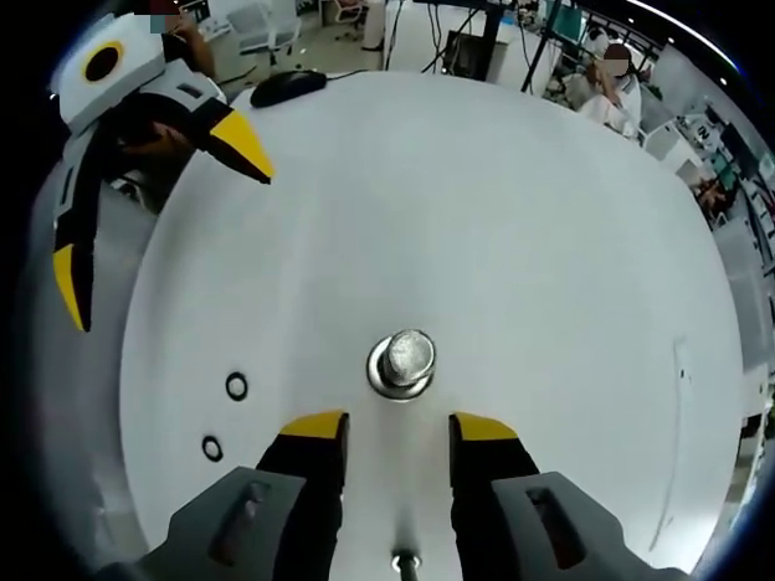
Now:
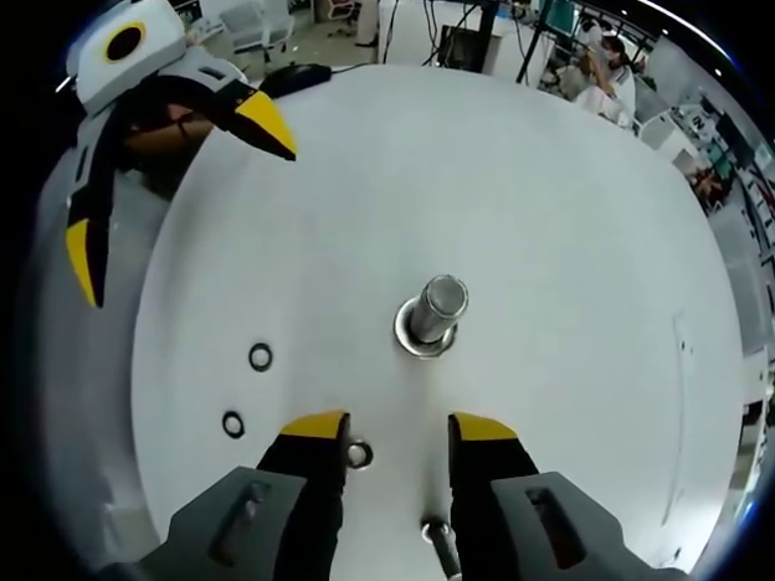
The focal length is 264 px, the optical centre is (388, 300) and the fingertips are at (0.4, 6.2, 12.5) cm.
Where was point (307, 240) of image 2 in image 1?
[289, 265]
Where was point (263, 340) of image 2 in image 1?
[240, 370]
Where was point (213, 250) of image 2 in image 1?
[196, 270]
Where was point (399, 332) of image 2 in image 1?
[373, 373]
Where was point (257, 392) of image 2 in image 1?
[234, 420]
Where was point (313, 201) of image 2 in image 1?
[297, 223]
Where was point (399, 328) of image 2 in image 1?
[373, 369]
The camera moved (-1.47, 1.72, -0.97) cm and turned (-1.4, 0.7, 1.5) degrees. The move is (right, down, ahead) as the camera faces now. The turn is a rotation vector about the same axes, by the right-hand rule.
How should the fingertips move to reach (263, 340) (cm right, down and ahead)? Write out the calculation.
Same point in image 1: (240, 370)
Lens distortion: too large to triangulate
Estimated depth ≈ 15.7 cm
Right of the camera ≈ -8.1 cm
Down from the camera ≈ 2.6 cm
From the fingertips = (right, down, depth) − fingertips = (-8.1, 2.6, 15.7) − (0.4, 6.2, 12.5) = (-8.5, -3.6, 3.2) cm
Is that point where the fingertips would close? no
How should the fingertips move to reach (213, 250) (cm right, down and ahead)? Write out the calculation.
Same point in image 1: (196, 270)
Lens distortion: too large to triangulate
Estimated depth ≈ 17.9 cm
Right of the camera ≈ -14.4 cm
Down from the camera ≈ -4.1 cm
From the fingertips = (right, down, depth) − fingertips = (-14.4, -4.1, 17.9) − (0.4, 6.2, 12.5) = (-14.8, -10.3, 5.4) cm
Is that point where the fingertips would close? no
